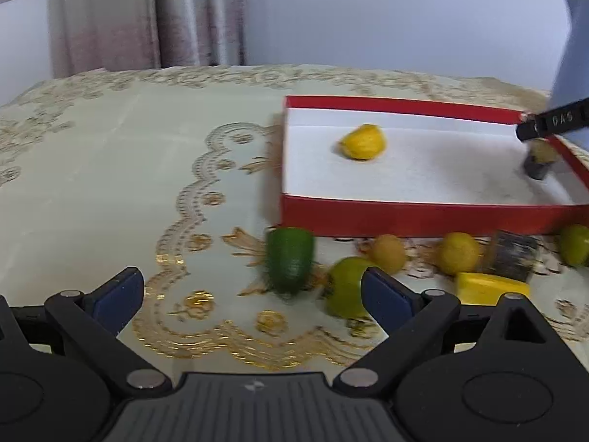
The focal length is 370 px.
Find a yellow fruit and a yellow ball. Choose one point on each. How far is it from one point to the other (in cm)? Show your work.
Yellow fruit: at (364, 141), depth ≈ 31.8 cm
Yellow ball: at (458, 252), depth ≈ 20.4 cm
Difference across the image ≈ 8.8 cm
Depth difference = 31.8 - 20.4 = 11.4 cm
Straight-line distance = √(difference across the image² + depth difference²) = √(8.8² + 11.4²) = 14.4 cm
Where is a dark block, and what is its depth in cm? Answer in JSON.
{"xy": [512, 255], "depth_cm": 18.9}
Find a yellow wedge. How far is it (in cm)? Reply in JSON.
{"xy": [492, 287], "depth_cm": 17.6}
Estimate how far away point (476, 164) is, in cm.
32.3
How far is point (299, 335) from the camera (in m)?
0.19
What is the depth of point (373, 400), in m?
0.05
